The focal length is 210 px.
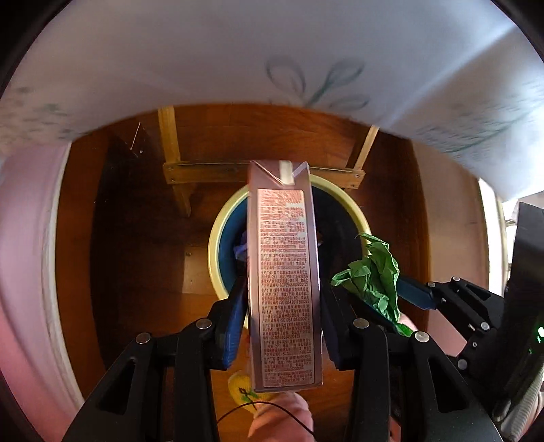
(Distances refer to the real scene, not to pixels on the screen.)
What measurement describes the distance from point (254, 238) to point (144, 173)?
585 millimetres

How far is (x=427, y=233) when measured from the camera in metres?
0.554

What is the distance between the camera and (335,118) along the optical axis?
67.0 cm

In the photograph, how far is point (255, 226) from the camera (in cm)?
10.5

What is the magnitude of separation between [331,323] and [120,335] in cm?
64.4

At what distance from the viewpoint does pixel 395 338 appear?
6.7 cm

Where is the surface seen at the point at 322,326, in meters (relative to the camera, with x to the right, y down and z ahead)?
(0.021, 0.046, 0.094)

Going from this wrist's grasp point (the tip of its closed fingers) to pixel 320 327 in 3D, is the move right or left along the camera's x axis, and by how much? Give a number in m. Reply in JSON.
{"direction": "right", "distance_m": 0.020}

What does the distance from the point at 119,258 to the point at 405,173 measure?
1.006 meters

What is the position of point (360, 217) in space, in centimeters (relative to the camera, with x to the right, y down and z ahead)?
(14.4, -2.7, 35.3)

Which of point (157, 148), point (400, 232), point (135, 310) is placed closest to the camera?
point (135, 310)

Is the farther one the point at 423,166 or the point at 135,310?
the point at 423,166

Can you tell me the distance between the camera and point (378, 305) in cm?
11.9

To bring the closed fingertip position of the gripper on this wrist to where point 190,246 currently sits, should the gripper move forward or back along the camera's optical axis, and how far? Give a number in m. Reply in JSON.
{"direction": "forward", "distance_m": 0.381}

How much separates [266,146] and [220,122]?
171mm

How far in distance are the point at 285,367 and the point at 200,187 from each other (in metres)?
0.535

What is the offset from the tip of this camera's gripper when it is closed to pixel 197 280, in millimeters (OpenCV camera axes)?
(-213, 89, 372)

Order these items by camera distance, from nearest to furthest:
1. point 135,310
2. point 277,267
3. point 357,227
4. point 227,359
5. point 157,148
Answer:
1. point 227,359
2. point 277,267
3. point 357,227
4. point 135,310
5. point 157,148

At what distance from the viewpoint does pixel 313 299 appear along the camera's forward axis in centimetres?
9.8

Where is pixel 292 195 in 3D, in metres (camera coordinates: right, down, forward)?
(0.007, -0.020, 0.112)

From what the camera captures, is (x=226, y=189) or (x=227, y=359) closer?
(x=227, y=359)

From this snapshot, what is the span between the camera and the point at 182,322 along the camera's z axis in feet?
1.563

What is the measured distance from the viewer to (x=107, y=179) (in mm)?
469

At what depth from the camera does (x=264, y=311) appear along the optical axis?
0.308 ft

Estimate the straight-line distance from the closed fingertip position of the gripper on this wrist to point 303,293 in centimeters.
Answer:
3.4

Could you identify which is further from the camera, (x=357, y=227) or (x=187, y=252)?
(x=187, y=252)

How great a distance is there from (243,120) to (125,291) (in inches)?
24.63
